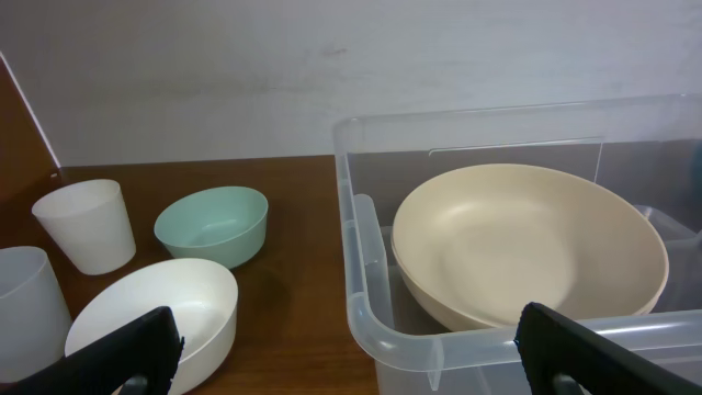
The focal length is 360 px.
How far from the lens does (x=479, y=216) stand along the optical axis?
0.37 m

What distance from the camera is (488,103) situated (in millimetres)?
588

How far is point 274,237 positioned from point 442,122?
230 millimetres

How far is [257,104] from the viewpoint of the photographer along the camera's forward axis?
59.4cm

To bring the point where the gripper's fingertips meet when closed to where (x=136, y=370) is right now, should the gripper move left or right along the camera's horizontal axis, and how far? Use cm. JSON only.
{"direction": "left", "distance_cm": 4.7}

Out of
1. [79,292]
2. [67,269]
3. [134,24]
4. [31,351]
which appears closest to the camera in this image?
[31,351]

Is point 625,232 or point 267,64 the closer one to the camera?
point 625,232

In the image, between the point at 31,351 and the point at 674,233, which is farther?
the point at 674,233

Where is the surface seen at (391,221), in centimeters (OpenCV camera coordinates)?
(4.5, 2.6, 42.1)

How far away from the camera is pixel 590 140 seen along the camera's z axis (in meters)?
0.38

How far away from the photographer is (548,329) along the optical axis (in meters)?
0.08

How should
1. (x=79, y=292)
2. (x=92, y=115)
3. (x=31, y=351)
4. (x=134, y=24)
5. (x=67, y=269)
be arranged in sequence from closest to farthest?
(x=31, y=351), (x=79, y=292), (x=67, y=269), (x=134, y=24), (x=92, y=115)

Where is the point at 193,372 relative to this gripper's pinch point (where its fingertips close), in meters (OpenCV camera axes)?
(-0.109, 0.087, 0.149)

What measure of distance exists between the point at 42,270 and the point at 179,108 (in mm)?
399

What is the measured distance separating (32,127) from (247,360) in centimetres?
62.3

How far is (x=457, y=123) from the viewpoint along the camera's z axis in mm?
361

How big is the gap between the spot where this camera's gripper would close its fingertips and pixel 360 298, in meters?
0.06

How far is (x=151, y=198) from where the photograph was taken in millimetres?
526

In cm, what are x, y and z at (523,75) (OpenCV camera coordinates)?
(27.3, -19.7, 56.4)

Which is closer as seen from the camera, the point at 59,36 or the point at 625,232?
the point at 625,232

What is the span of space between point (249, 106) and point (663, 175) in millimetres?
572

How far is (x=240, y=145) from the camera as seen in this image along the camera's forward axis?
628mm

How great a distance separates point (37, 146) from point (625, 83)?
39.11 inches

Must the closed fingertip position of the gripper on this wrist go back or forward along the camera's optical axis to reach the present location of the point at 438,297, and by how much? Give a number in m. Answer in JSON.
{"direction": "forward", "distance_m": 0.143}

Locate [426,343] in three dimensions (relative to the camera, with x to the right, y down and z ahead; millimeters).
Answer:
(28, 56, 137)

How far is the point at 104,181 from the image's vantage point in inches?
15.00

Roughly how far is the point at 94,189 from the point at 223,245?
0.17 metres
